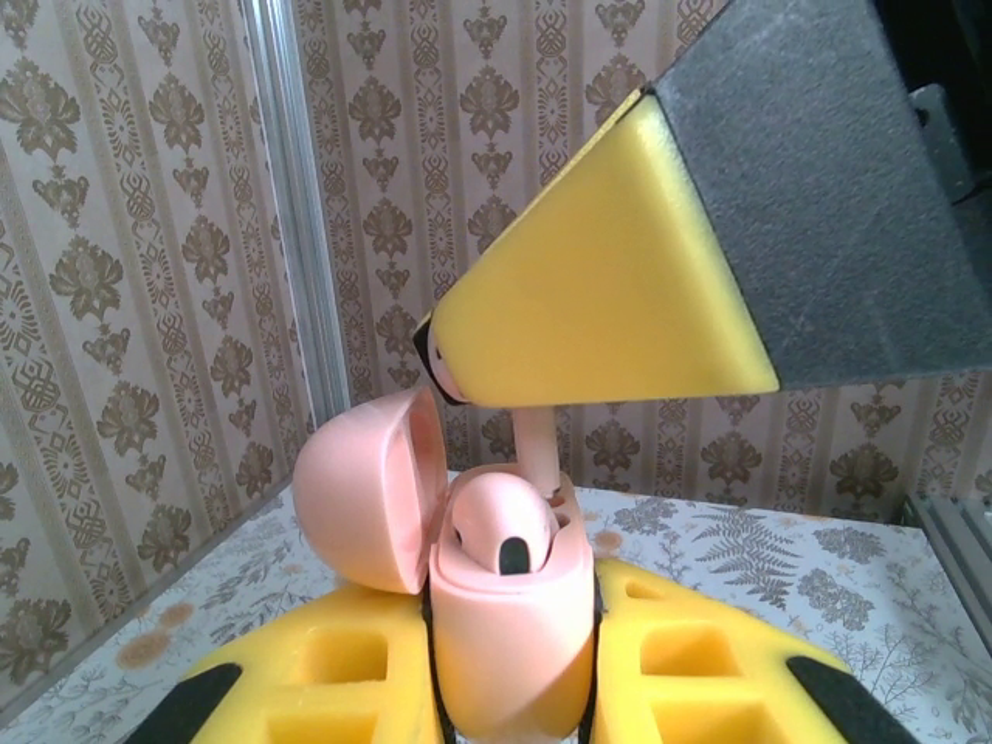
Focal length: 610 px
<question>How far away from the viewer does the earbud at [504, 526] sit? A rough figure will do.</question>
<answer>7 centimeters</answer>
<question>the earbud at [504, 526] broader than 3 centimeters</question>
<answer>no</answer>
